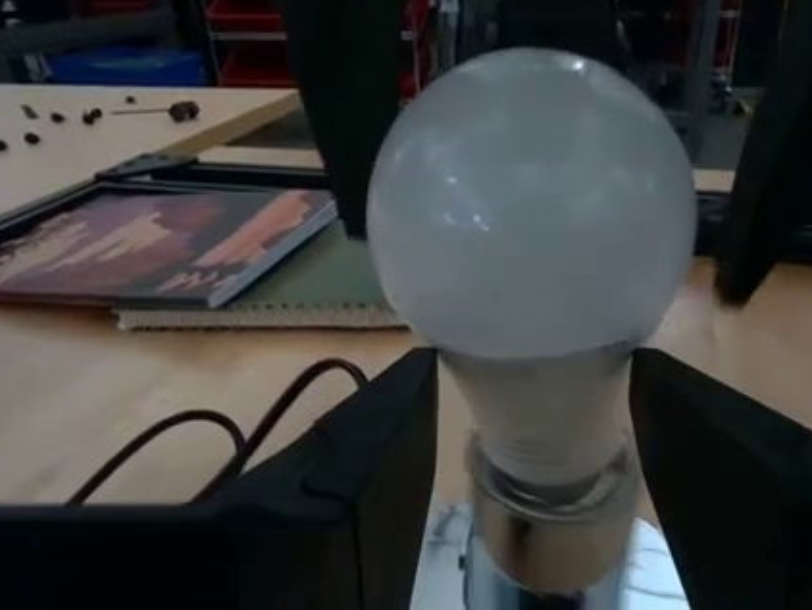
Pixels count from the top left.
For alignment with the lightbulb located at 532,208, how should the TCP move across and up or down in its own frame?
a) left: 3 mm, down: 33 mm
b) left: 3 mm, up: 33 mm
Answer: b) left: 3 mm, up: 33 mm
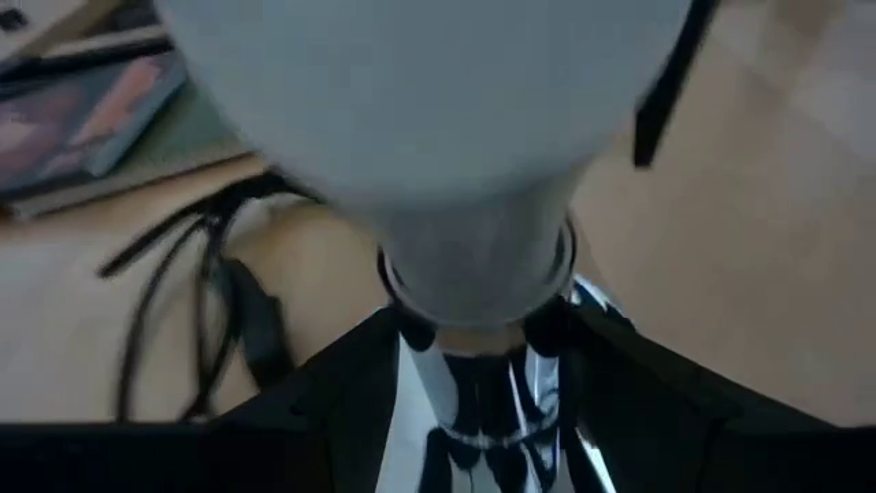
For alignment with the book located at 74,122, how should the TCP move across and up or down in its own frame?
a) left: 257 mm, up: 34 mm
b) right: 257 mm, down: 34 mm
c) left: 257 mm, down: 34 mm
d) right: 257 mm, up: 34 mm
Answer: a) left: 257 mm, up: 34 mm
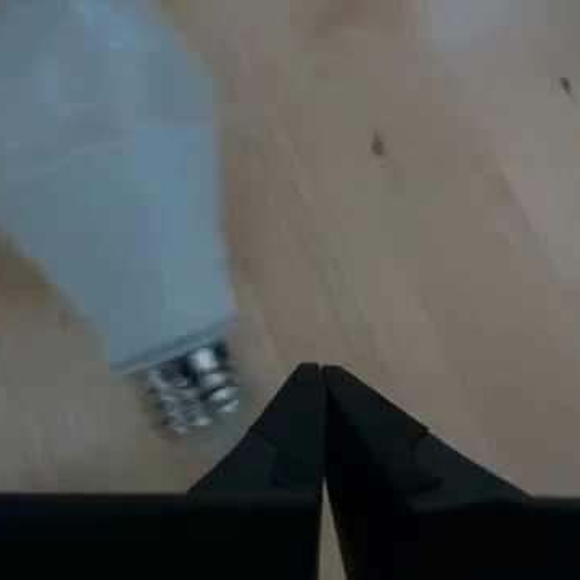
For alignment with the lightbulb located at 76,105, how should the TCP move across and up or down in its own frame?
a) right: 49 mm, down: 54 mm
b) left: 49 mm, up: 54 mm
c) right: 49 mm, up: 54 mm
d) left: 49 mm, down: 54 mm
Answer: b) left: 49 mm, up: 54 mm
